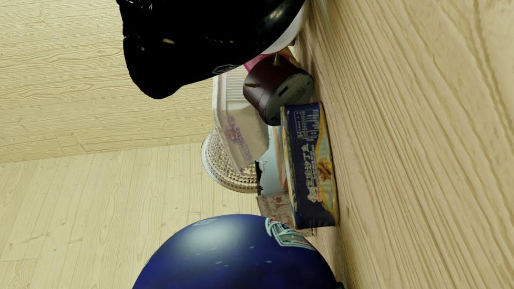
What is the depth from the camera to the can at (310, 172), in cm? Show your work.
Edge pixels: (301, 104), (317, 227)
True size parallel to the image plane ≈ 14.5 cm
Apparent size = √((317 - 301)² + (227 - 104)²) = 124 px
Focal length ≈ 480 px
Distance from the camera = focal length × true size / apparent size = 480 × 14.5 / 124 = 56.1 cm
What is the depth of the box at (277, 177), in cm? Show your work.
Edge pixels: (268, 126), (305, 237)
True size parallel to the image plane ≈ 19.2 cm
Apparent size = √((305 - 268)² + (237 - 126)²) = 117 px
Distance from the camera = focal length × true size / apparent size = 480 × 19.2 / 117 = 78.8 cm
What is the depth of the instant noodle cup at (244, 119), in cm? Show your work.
Edge pixels: (220, 74), (254, 161)
True size parallel to the image plane ≈ 14.4 cm
Apparent size = √((254 - 220)² + (161 - 74)²) = 93 px
Distance from the camera = focal length × true size / apparent size = 480 × 14.4 / 93 = 74.3 cm
